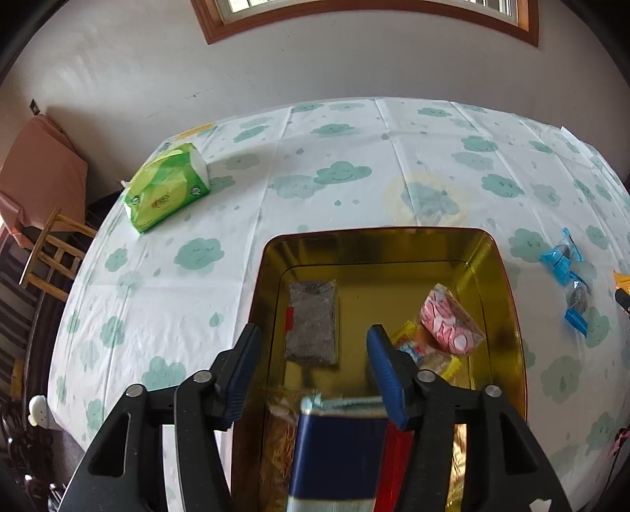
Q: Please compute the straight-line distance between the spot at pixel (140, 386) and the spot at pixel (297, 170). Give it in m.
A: Straight line: 0.292 m.
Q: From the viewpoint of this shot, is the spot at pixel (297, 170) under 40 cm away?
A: Yes
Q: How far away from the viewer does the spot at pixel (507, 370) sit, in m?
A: The camera is 0.114 m from the spot at pixel (507, 370).
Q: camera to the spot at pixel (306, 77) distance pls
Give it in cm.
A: Depth: 84.4 cm.
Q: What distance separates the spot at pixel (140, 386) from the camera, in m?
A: I'd say 0.062 m.
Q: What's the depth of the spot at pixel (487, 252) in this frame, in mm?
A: Maybe 150 mm.
